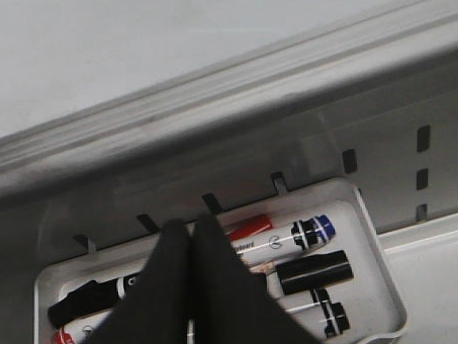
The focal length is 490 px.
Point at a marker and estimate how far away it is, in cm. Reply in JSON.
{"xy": [301, 237], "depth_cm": 27.7}
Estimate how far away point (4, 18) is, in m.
0.167
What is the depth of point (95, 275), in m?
0.306
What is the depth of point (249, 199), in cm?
29.6
